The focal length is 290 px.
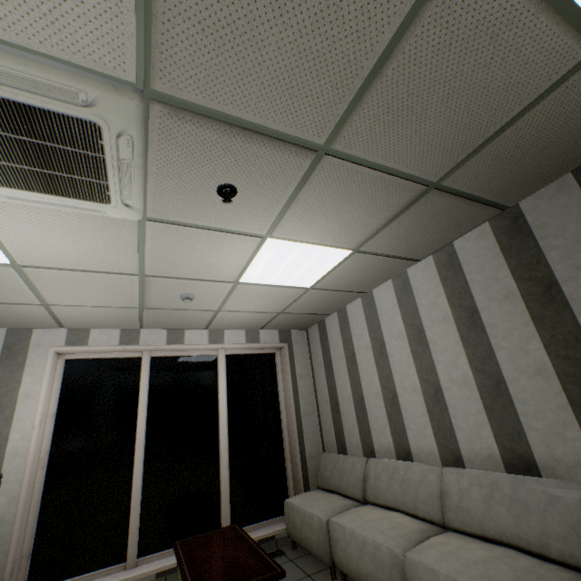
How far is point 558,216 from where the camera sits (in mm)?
2336

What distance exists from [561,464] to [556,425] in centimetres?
28

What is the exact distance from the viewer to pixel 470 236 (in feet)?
9.77

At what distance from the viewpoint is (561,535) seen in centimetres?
204

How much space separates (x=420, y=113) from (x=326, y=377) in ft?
14.3

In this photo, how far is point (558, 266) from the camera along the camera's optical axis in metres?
2.32

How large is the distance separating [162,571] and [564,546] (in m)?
4.26

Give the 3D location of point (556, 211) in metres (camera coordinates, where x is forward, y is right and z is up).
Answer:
(2.35, 2.15, 0.64)

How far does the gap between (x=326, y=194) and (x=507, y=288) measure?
74.6 inches

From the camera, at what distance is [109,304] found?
3598 mm

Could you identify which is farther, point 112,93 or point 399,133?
point 399,133

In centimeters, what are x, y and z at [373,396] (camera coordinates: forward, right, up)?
(408, 117, -148)

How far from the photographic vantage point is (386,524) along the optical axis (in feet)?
9.83

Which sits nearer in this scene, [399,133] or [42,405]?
[399,133]

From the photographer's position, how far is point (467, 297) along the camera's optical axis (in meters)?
2.97

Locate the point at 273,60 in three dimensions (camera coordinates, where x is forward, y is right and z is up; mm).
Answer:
(1312, -76, 1039)

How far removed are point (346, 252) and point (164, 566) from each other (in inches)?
174

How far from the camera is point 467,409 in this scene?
2.89m

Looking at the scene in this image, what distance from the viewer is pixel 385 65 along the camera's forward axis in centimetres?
139

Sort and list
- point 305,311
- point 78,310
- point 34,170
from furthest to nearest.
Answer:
1. point 305,311
2. point 78,310
3. point 34,170

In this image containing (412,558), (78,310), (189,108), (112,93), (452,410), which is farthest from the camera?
(78,310)

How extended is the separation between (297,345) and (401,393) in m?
2.44

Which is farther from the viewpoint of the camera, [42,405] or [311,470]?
[311,470]
